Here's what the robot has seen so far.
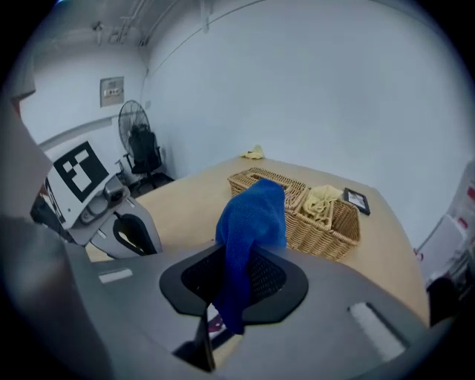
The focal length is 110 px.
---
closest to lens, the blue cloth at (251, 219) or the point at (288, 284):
the point at (288, 284)
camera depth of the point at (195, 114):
1.020 m
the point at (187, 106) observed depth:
1.042 m
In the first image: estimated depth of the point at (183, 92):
0.986 m
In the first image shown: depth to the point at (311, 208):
0.211 m
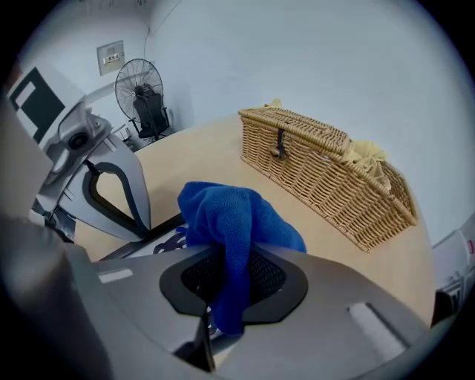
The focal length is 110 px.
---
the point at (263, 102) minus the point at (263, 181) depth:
0.443 m
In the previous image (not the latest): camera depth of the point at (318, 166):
0.620 m
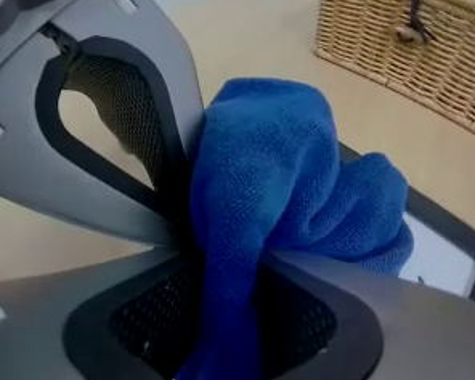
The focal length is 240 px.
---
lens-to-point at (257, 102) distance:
0.111 m
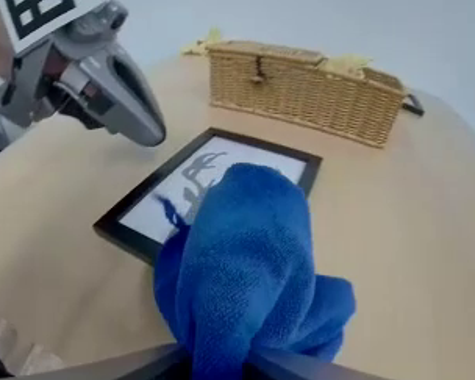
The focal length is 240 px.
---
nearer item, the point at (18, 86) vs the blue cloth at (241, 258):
the blue cloth at (241, 258)
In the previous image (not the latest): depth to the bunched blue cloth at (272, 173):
0.099 m
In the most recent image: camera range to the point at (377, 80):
0.374 m
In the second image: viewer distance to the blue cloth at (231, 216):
0.096 m
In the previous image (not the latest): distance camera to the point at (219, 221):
0.098 m
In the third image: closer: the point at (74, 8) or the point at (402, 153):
the point at (74, 8)
